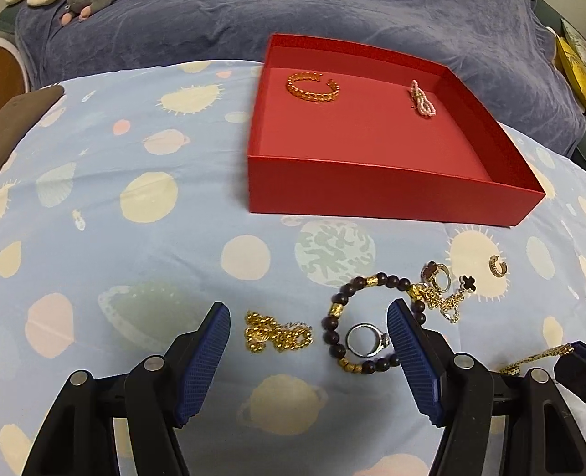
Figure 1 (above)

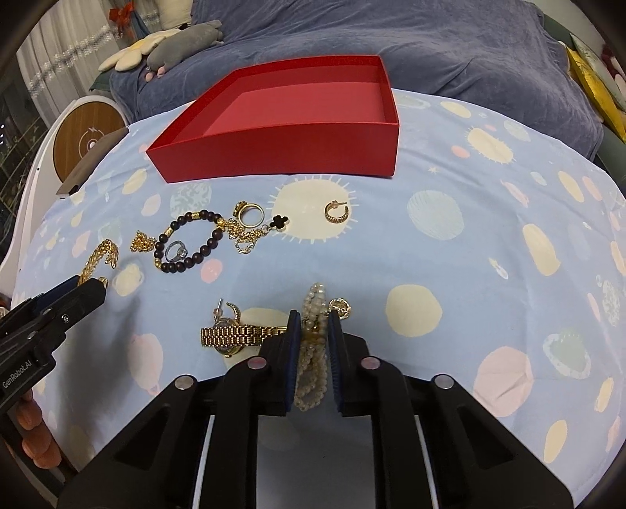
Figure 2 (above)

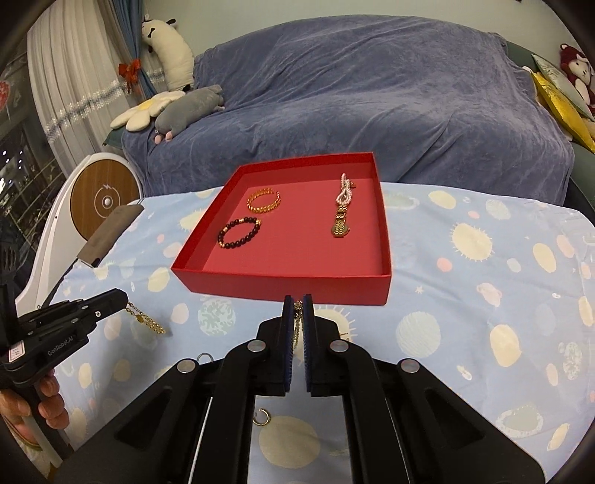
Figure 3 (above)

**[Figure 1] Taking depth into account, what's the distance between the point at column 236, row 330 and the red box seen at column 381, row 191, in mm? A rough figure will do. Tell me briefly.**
Around 119 millimetres, point to point.

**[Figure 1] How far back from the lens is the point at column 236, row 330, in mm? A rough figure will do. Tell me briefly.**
Looks like 144 millimetres.

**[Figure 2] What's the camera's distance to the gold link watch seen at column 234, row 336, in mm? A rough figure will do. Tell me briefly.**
Somewhere near 128 millimetres.

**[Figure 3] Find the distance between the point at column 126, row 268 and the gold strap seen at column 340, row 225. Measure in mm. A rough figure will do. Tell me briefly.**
They're about 380 millimetres apart.

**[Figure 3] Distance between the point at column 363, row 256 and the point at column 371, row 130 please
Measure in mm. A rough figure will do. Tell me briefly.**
It's about 570 millimetres.

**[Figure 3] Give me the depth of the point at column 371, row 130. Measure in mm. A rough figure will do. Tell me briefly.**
Approximately 655 millimetres.

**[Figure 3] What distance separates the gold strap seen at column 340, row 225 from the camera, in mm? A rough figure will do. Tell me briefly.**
The depth is 293 millimetres.

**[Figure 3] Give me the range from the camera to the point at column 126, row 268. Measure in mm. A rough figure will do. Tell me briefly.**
The point at column 126, row 268 sits about 333 millimetres away.

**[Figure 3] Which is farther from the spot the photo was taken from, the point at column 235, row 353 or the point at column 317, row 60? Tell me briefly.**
The point at column 317, row 60 is farther.

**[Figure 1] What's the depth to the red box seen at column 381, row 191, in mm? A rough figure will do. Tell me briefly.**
Roughly 169 millimetres from the viewpoint.

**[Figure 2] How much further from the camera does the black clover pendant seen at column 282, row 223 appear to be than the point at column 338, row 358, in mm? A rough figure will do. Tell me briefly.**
Around 89 millimetres deeper.

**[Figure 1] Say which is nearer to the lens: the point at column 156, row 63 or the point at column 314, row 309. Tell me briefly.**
The point at column 314, row 309 is in front.

